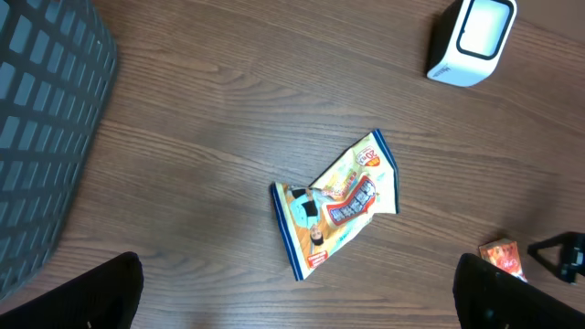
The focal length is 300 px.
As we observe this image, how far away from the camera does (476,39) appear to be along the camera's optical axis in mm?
440

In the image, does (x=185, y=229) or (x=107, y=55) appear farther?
(x=185, y=229)

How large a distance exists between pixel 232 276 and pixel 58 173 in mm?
258

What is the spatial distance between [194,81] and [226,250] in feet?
0.83

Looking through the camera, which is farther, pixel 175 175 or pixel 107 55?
pixel 175 175

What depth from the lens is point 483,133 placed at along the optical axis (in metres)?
0.52

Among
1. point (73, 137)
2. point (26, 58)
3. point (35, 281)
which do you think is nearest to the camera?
point (26, 58)

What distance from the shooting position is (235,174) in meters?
0.44

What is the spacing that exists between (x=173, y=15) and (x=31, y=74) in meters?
0.24

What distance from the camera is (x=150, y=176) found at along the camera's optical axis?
423 millimetres

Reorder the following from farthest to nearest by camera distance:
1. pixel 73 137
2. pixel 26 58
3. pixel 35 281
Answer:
pixel 35 281 > pixel 73 137 > pixel 26 58

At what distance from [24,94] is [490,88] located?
0.64 m

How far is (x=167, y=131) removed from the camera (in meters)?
0.43

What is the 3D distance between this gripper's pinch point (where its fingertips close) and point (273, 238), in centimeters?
36.5

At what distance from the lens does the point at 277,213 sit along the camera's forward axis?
0.42 meters

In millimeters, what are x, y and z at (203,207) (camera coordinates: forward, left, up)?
(435, 133, -62)

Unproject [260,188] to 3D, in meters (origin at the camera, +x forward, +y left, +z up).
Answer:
(0.450, 0.050, -0.035)

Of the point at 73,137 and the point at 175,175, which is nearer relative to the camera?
the point at 73,137

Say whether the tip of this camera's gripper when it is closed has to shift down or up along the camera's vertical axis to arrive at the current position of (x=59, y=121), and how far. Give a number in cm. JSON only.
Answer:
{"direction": "up", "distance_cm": 8.0}

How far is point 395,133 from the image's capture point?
0.49 meters

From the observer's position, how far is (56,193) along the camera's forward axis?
0.35 m

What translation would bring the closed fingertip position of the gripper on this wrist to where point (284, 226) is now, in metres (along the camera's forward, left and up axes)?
(0.313, 0.012, -0.050)

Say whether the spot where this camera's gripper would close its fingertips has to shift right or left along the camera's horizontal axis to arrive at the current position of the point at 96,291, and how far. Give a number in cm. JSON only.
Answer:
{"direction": "left", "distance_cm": 5.0}

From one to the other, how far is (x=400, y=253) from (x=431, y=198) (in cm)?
10.6

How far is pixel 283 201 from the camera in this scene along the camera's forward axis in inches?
16.43

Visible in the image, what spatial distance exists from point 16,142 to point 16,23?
98mm

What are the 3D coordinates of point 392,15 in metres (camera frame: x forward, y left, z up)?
(0.496, -0.166, 0.251)
